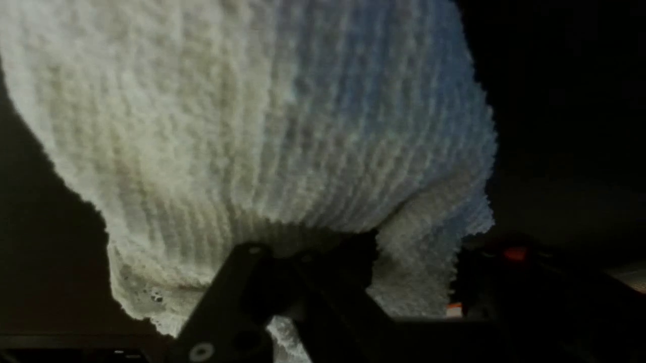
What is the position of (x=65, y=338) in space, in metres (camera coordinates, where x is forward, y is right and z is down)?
(0.294, -0.206, 0.123)

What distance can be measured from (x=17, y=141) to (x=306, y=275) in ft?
0.448

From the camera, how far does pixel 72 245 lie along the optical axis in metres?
0.204

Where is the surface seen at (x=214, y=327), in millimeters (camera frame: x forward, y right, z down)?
(88, -26, 34)

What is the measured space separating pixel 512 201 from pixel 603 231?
0.066 m

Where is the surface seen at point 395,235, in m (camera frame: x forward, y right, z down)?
(0.129, 0.025, 0.018)

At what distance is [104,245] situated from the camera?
20.4cm

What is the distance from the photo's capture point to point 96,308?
0.850ft

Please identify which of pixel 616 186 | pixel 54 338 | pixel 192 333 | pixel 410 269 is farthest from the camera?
pixel 54 338

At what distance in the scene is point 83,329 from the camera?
28.4 centimetres

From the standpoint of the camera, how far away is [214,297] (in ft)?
0.325

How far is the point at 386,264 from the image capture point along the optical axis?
0.135m

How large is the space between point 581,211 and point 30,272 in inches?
12.37

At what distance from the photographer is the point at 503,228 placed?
0.202 metres

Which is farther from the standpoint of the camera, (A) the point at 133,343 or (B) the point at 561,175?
(A) the point at 133,343

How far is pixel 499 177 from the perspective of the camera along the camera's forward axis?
174 mm

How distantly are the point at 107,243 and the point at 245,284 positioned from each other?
13.8cm

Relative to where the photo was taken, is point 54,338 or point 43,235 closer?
point 43,235

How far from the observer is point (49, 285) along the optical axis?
23.5 cm

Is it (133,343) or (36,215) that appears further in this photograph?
(133,343)

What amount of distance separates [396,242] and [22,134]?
15.3 centimetres

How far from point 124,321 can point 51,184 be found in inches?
5.90

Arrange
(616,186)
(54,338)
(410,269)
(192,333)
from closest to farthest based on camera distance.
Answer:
(192,333)
(410,269)
(616,186)
(54,338)
